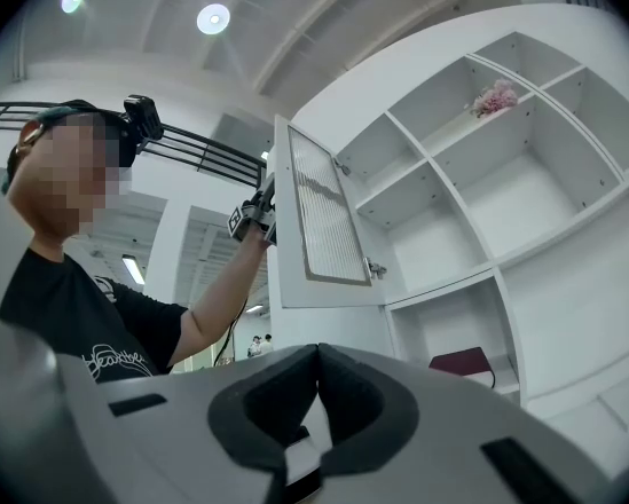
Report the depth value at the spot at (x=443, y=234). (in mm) 526
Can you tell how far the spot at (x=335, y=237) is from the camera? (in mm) 409
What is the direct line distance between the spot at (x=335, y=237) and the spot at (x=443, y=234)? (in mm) 425
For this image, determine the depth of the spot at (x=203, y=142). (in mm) 1955
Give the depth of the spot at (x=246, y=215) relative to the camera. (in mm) 373
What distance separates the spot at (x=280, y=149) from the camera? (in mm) 432
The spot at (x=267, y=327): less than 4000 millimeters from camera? no
